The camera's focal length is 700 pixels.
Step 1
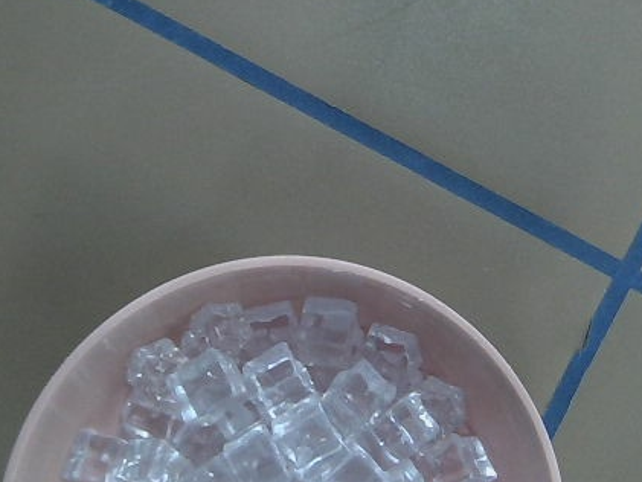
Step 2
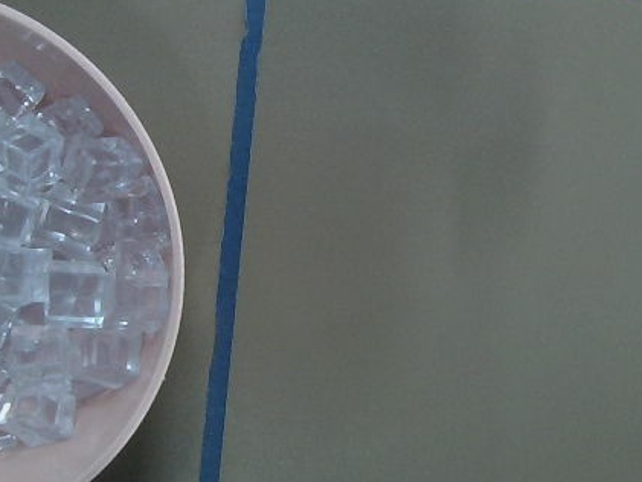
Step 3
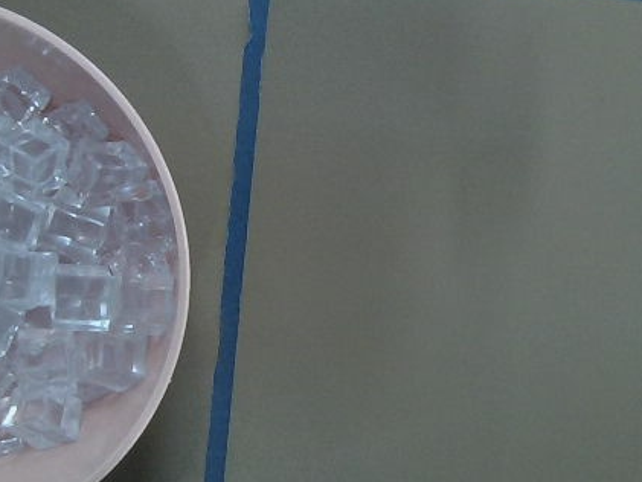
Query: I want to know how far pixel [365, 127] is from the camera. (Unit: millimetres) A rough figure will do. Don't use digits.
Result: three hundred fifty-five millimetres
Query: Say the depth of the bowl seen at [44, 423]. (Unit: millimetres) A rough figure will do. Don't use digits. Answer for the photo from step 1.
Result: two hundred fifty-one millimetres
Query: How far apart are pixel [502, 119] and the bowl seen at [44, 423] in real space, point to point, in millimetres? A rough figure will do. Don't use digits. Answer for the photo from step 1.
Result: two hundred fifty-five millimetres
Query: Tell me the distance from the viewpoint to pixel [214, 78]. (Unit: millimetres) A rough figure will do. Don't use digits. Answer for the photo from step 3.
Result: three hundred fifty-one millimetres
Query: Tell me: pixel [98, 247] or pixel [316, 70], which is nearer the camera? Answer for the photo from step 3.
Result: pixel [98, 247]
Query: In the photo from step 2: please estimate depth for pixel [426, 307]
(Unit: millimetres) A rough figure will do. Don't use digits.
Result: three hundred fifty-seven millimetres
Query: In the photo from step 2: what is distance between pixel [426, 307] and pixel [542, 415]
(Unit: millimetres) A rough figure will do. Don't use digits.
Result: eighty-three millimetres
